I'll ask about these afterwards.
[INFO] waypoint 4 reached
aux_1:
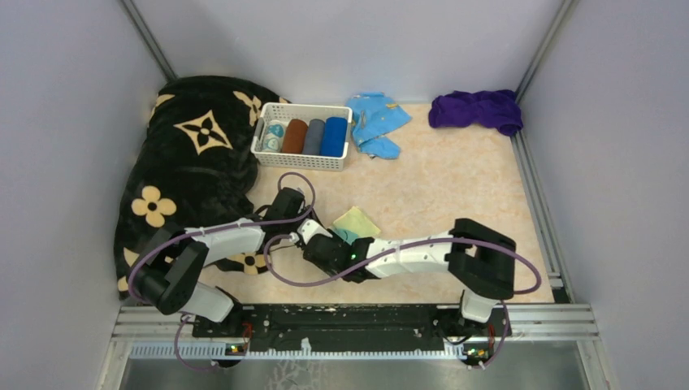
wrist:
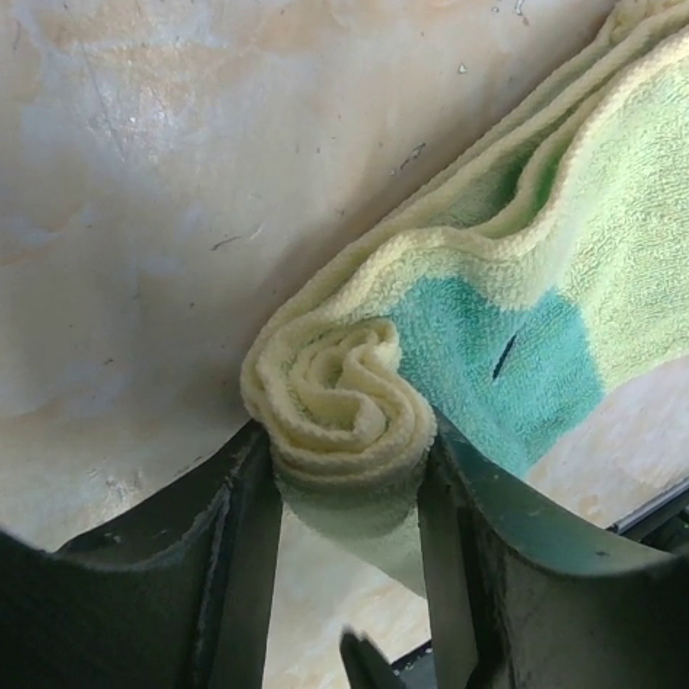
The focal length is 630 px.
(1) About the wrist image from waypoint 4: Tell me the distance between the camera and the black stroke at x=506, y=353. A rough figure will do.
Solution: Around 175 mm
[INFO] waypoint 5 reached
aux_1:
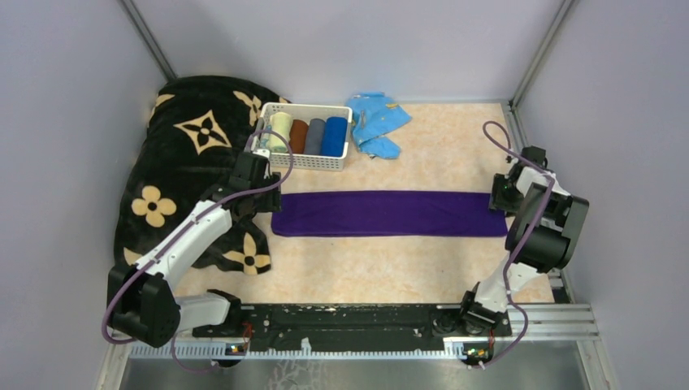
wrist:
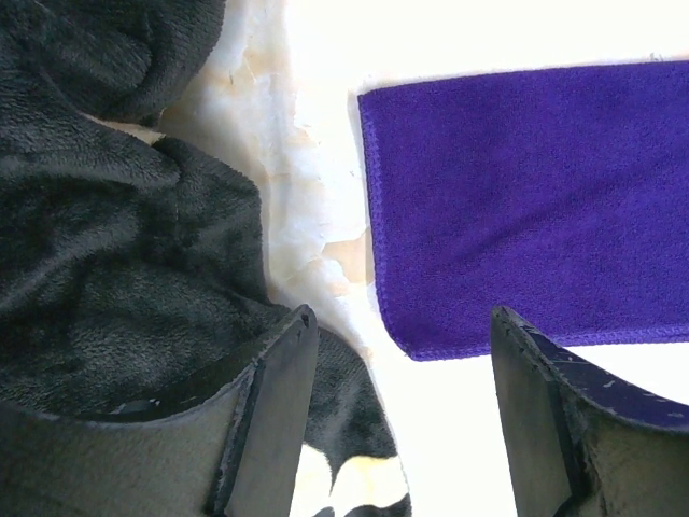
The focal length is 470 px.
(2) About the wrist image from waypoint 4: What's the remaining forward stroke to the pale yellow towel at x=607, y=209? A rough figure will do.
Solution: Around 53 mm
